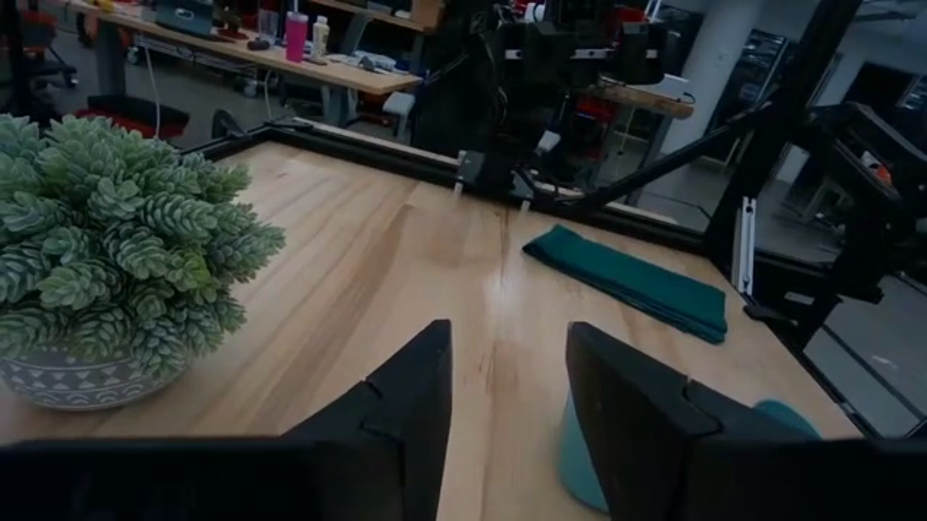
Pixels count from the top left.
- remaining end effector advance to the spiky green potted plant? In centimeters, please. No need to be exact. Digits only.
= 10
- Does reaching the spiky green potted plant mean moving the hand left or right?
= left
